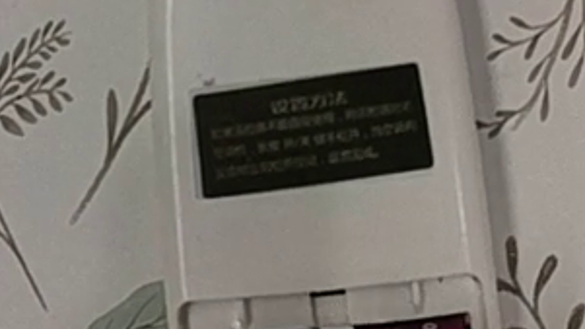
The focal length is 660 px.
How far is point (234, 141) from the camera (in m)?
0.106
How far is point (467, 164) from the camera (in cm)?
10.5
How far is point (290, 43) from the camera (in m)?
0.109
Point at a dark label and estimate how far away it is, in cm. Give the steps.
Position in the image: (343, 127)
Edge pixels: (198, 148), (425, 115)
Span in the image = √((425 - 198)² + (148 - 115)²) = 229 px
Actual span ≈ 3.7 cm
Depth = focal length × actual span / span in the image = 660 × 3.7 / 229 = 10.7 cm
